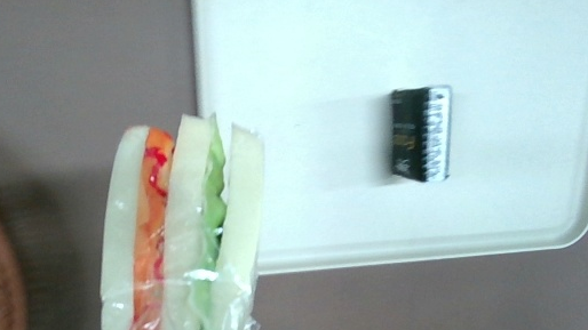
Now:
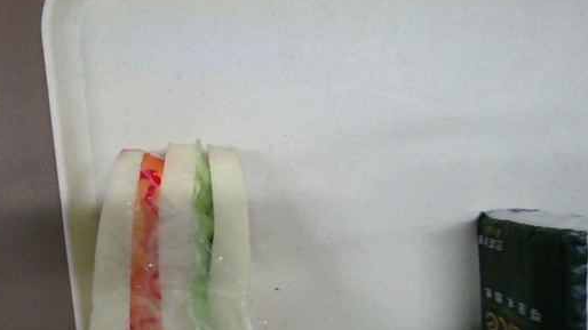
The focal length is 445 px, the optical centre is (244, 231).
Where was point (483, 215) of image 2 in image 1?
[394, 90]
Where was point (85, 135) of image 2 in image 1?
[204, 41]
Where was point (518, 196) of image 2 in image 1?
[410, 81]
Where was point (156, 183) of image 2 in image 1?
moved
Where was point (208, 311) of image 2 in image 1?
moved
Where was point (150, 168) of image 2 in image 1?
moved
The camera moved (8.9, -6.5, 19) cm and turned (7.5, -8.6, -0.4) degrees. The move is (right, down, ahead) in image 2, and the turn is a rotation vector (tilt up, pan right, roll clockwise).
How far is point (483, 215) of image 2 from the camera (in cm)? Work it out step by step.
Same point in image 1: (394, 90)
Lens distortion: small
Corrected for the turn = (394, 90) rotated by (-7.5, 8.6, 0.4) degrees = (467, 146)
Disparity in y = 146 - 215 = -69 px
Pixels from centre = 146 - 231 = -85 px
Depth = (focal length * move down - pixels from centre * move ahead) / disparity = (445 * (-6.5) - (-85) * 19) / (-69) = (-2892.5 - (-1615)) / (-69) = -1277.5 / (-69) = 18.5 cm
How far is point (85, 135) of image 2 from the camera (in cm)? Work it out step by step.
Same point in image 1: (204, 41)
Lens distortion: small
Corrected for the turn = (204, 41) rotated by (-7.5, 8.6, 0.4) degrees = (272, 107)
Disparity in x = 272 - 85 = 187 px
Pixels from centre = 272 - 244 = 28 px
Depth = (focal length * move right - pixels from centre * move ahead) / disparity = (445 * 8.9 - 28 * 19) / 187 = (3960.5 - 532) / 187 = 3428.5 / 187 = 18.3 cm
